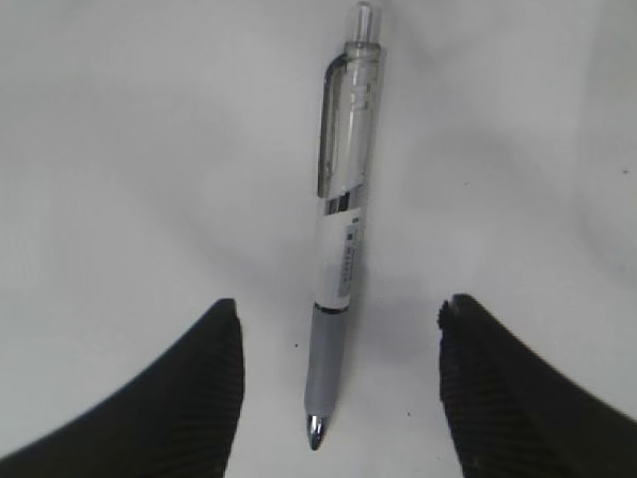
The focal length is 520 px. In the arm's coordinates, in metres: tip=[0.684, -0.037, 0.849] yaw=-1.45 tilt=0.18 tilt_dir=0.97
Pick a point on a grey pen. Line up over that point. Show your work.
Grey pen: pixel (349, 96)
Going straight down, the gripper lands at: (356, 232)
Error right in the picture: about -0.003 m
Error up in the picture: about 0.043 m
Picture right, in the arm's axes = (cos(yaw), sin(yaw)) = (cos(-1.45), sin(-1.45)) = (0.121, -0.993)
Picture up, in the arm's axes = (-sin(yaw), cos(yaw)) = (0.993, 0.121)
Move = error right * picture right + error up * picture up = -0.003 * (0.121, -0.993) + 0.043 * (0.993, 0.121) = (0.042, 0.008) m
Goal = tip + move = (0.684, -0.037) + (0.042, 0.008) = (0.726, -0.029) m
Distance to move = sqrt(0.042^2 + 0.008^2) = 0.043 m
Lined up before moving (within 0.02 m)? 0.043 >= 0.02, so no
